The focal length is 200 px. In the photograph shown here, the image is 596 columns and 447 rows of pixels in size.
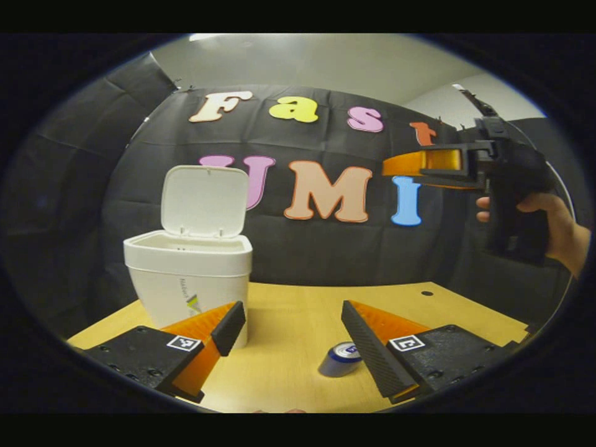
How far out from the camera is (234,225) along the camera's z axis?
1.374 ft

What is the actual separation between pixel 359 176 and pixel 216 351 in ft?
2.59

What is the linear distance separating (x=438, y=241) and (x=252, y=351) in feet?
2.85

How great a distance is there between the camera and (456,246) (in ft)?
2.25

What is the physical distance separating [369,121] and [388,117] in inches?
5.22

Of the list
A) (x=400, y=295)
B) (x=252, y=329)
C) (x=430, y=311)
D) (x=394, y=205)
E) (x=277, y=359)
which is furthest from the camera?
(x=394, y=205)

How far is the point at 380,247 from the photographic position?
0.77 m

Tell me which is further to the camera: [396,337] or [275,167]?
[275,167]

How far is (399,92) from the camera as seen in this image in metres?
1.38

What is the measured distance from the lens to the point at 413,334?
0.08 m

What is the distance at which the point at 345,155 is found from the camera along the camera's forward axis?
75.4 centimetres

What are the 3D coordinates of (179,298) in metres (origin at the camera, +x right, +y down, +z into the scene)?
(-0.187, 0.134, 0.247)

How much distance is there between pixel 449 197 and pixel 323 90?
2.861 ft

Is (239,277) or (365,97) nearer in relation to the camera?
(239,277)

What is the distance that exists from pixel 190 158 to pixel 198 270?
0.68m

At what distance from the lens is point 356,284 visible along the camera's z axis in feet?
2.64

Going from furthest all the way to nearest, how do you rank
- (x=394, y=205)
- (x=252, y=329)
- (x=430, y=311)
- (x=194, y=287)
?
1. (x=394, y=205)
2. (x=430, y=311)
3. (x=252, y=329)
4. (x=194, y=287)

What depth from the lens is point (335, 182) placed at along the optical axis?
0.75 meters

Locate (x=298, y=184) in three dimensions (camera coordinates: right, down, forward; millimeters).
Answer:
(1, -171, 745)

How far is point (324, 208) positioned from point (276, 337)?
546 millimetres

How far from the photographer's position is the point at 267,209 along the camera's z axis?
744mm

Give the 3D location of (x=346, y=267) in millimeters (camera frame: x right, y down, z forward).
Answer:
(204, 210, 793)

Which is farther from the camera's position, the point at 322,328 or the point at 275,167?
the point at 275,167
